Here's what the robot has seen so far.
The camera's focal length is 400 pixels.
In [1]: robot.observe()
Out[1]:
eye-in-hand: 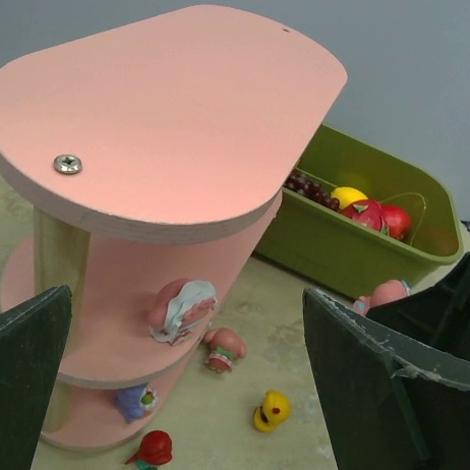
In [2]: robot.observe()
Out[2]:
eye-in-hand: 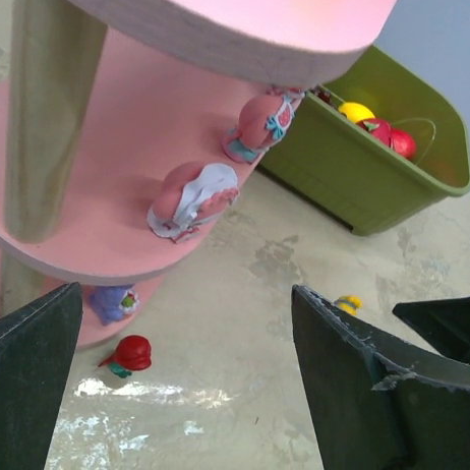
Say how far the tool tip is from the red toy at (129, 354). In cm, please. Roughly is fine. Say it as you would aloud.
twenty-four centimetres
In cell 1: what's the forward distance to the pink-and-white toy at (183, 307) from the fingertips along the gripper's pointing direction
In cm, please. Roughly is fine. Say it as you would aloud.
seven centimetres
